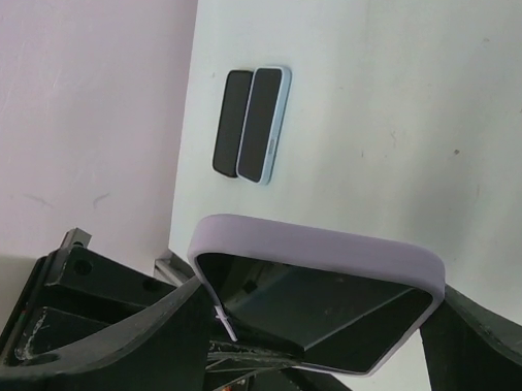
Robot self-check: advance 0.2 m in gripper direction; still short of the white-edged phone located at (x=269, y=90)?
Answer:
yep
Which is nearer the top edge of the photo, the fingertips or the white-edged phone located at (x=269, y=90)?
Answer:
the white-edged phone located at (x=269, y=90)
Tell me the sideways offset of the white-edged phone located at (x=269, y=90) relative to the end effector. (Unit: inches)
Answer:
2.5 in to the left
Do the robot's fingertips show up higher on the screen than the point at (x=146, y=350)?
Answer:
yep
